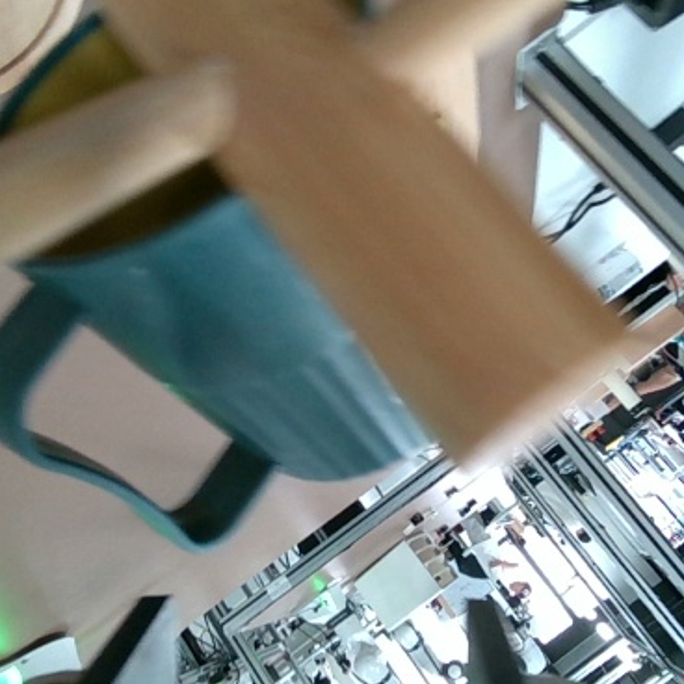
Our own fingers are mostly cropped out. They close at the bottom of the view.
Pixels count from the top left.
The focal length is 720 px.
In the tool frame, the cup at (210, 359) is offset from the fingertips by 1cm to the left, 7cm up and 4cm back.
